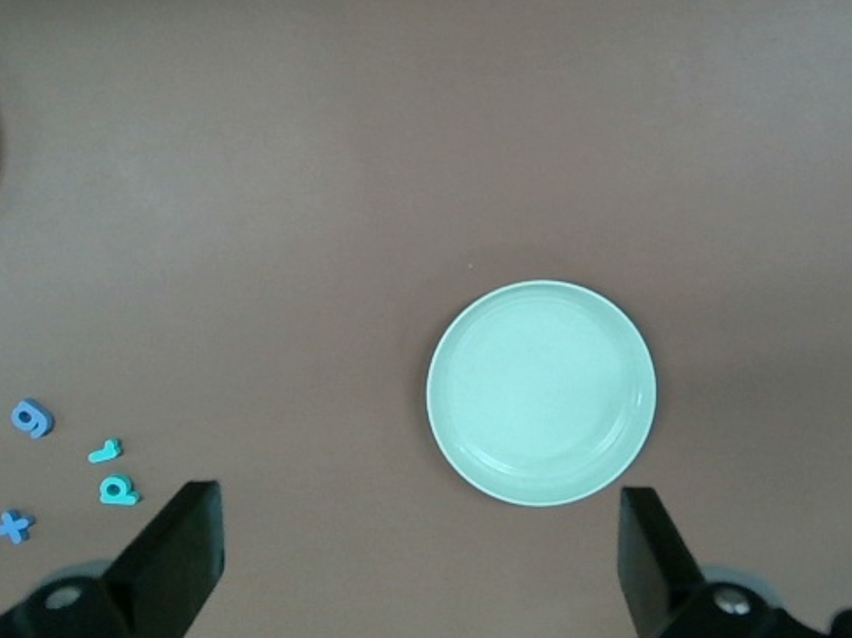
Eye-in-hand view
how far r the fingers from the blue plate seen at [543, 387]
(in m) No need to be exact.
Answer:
Approx. 0.45 metres.
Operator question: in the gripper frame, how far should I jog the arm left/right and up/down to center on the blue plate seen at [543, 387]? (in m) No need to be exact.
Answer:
Right: 0.08 metres, down: 0.11 metres.
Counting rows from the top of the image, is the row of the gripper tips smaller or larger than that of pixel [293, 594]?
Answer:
Smaller.
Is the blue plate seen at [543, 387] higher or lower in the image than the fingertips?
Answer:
Higher.
